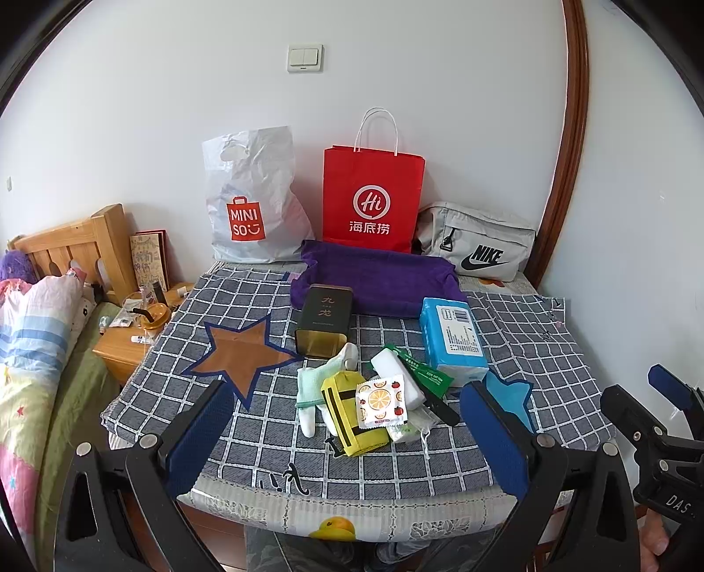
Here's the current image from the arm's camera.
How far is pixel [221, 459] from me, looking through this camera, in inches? Roughly 10.9 in
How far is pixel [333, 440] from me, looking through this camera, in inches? Roughly 12.6 in
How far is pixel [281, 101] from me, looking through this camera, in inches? Roughly 21.1 in
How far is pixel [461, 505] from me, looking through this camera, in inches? Roughly 9.8 in
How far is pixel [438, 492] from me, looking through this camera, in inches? Roughly 10.3 in
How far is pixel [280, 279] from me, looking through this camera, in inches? Roughly 23.3 in
